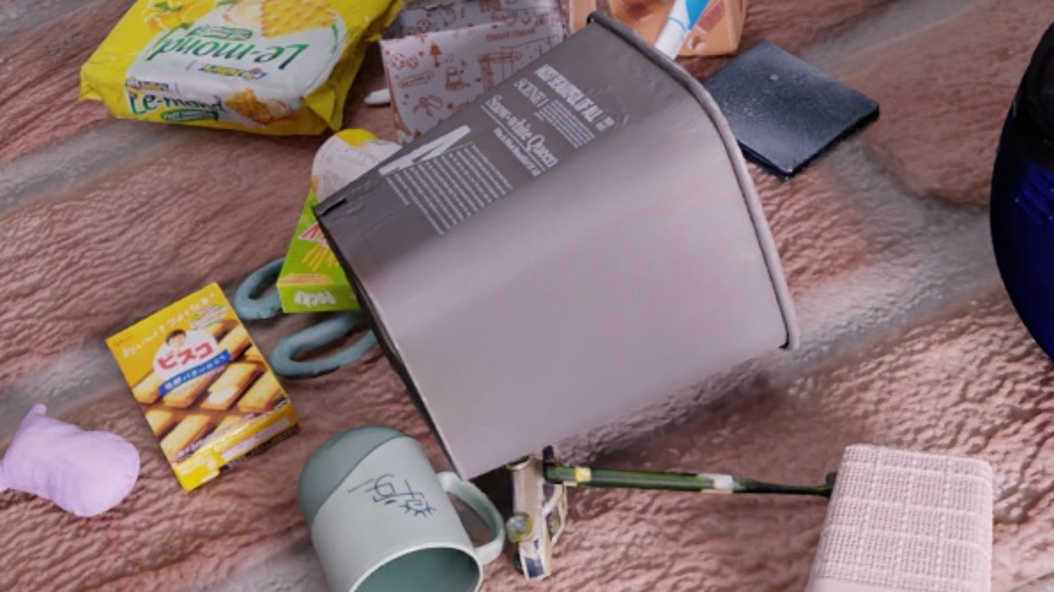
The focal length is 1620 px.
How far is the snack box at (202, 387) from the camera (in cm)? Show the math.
Opposite edges: (164, 308), (243, 457)
Real span across the view ≈ 11.4 cm
Span in the image = √((243 − 164)² + (457 − 308)²) = 169 px
Depth = focal length × real span / span in the image = 1620 × 11.4 / 169 = 109.3 cm
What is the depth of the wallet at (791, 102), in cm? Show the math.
Opposite edges: (746, 158), (851, 86)
Real span across the view ≈ 9.2 cm
Span in the image = √((851 − 746)² + (158 − 86)²) = 127 px
Depth = focal length × real span / span in the image = 1620 × 9.2 / 127 = 117.4 cm
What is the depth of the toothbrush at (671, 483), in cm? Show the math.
Opposite edges: (544, 476), (832, 487)
Real span across the view ≈ 16.7 cm
Span in the image = √((832 − 544)² + (487 − 476)²) = 288 px
Depth = focal length × real span / span in the image = 1620 × 16.7 / 288 = 93.9 cm
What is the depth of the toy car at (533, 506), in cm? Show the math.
Opposite edges: (546, 449), (535, 580)
Real span across the view ≈ 7.8 cm
Span in the image = √((546 − 535)² + (580 − 449)²) = 131 px
Depth = focal length × real span / span in the image = 1620 × 7.8 / 131 = 96.5 cm
